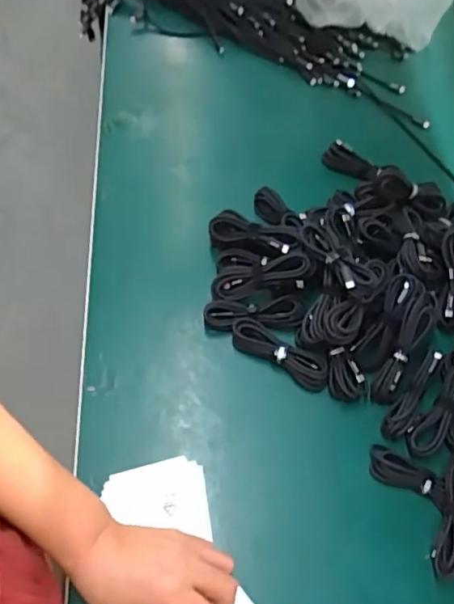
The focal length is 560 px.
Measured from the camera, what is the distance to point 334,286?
1.905 feet

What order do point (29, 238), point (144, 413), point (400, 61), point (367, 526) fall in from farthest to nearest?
point (29, 238) → point (400, 61) → point (144, 413) → point (367, 526)

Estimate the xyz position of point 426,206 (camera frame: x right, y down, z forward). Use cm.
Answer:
(25.3, -11.9, 69.9)

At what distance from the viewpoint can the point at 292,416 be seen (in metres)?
0.565

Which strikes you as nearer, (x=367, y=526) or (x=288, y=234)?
(x=367, y=526)

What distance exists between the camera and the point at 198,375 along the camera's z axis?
0.591 metres

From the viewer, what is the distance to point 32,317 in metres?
2.049

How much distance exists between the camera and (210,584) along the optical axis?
41.2 centimetres

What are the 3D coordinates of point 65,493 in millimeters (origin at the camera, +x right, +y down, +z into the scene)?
(-116, 140, 406)

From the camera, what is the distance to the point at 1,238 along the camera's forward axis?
198.8cm

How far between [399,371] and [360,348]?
0.047 m

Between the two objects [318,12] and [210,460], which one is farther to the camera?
[318,12]

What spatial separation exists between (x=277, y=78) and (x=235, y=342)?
47.7 centimetres

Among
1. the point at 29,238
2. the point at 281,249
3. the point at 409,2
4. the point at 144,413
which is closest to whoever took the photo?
the point at 144,413

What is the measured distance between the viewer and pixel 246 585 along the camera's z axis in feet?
1.539

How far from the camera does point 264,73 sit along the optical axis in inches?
34.49

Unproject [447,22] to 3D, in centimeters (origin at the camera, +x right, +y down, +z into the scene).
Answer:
(39.2, -49.2, 100.8)

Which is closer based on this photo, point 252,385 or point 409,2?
point 252,385

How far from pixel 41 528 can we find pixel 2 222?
68.44 inches

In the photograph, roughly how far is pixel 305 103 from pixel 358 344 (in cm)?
42.9

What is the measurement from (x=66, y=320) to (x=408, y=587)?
5.788 feet

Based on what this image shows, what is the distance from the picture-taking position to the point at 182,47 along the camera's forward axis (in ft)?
2.977

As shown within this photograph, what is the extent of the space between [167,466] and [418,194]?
1.460 feet
